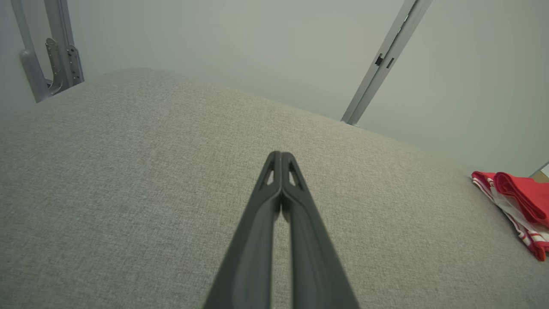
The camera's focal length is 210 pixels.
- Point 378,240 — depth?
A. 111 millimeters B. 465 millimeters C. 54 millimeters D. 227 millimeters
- D
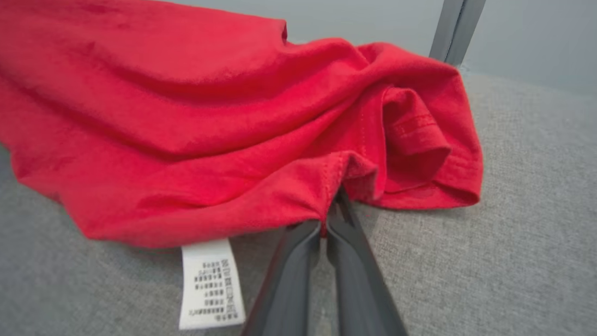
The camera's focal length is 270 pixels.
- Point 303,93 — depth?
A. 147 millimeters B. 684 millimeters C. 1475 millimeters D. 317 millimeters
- A
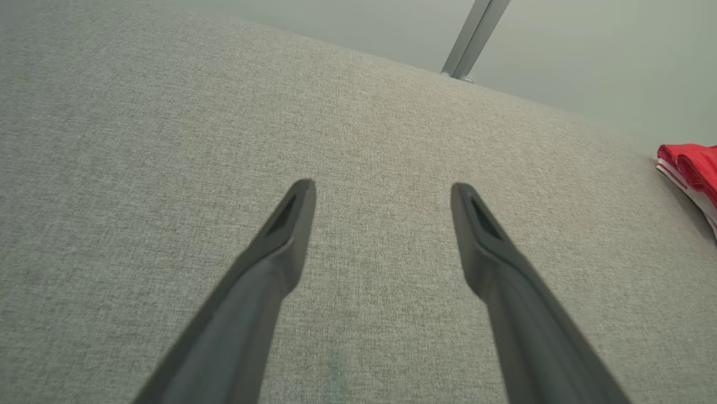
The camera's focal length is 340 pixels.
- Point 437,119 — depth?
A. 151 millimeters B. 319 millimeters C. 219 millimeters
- B
